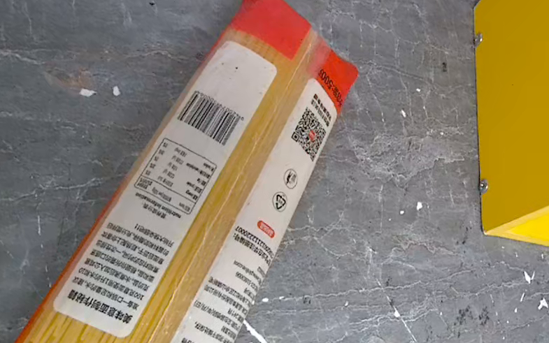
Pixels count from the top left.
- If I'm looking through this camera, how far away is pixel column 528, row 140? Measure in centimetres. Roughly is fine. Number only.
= 31
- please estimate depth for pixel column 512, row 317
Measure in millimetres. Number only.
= 322
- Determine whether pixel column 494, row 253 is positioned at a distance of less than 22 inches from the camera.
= yes
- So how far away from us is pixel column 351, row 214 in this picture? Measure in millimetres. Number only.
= 317
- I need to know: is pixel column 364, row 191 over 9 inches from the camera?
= yes
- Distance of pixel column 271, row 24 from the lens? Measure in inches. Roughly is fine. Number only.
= 12
